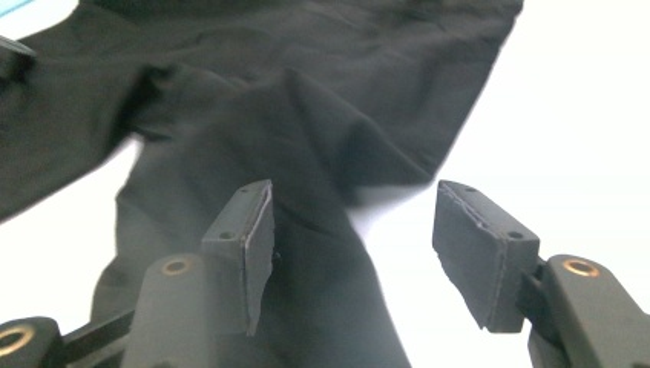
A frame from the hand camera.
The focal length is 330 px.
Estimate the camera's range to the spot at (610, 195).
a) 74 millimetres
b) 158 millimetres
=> b)
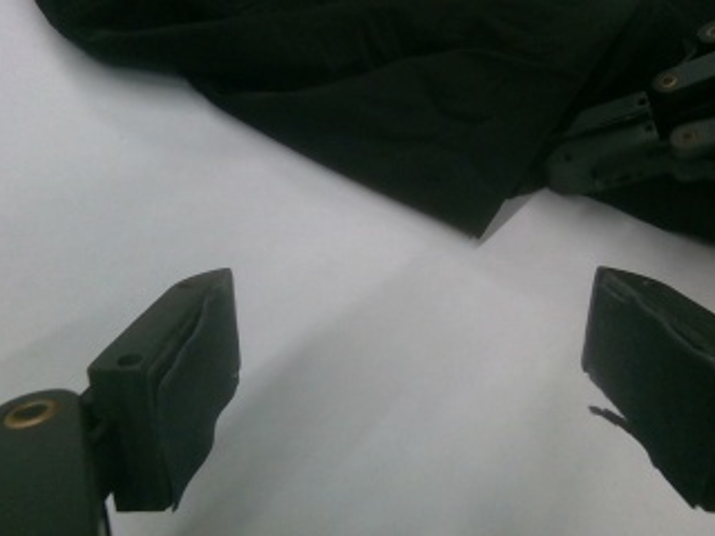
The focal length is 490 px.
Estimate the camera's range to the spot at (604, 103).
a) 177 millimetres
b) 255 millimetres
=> a)
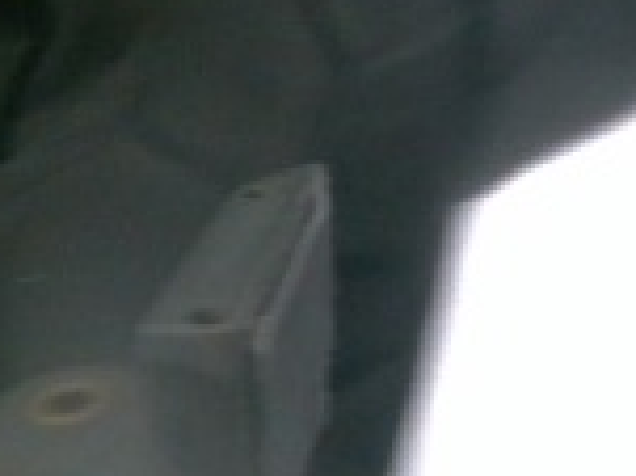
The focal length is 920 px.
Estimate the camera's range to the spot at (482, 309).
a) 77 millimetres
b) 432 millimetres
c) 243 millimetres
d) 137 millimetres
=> d)
